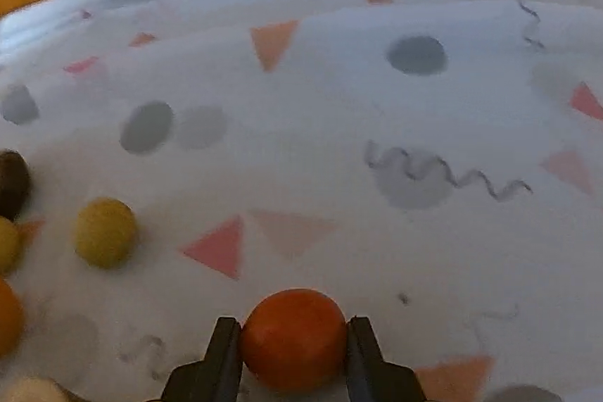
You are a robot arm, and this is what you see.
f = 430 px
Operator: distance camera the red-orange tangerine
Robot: About 10.5cm.
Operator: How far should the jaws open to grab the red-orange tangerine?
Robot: About 2.7cm.
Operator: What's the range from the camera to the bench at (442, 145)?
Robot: About 16.9cm.
